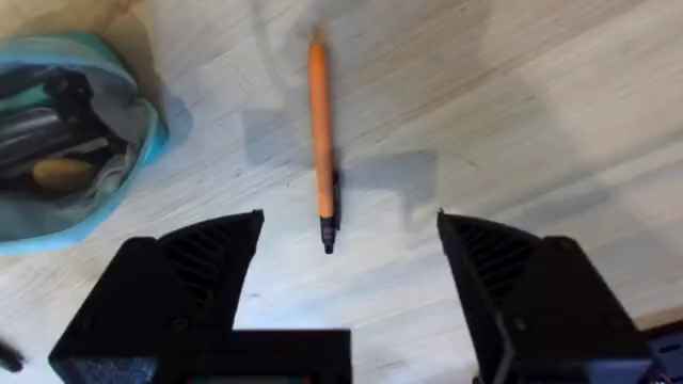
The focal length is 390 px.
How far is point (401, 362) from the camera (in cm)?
35.0
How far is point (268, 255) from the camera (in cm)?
30.3
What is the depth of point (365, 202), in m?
0.273
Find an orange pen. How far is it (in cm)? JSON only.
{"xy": [318, 80], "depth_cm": 22.8}
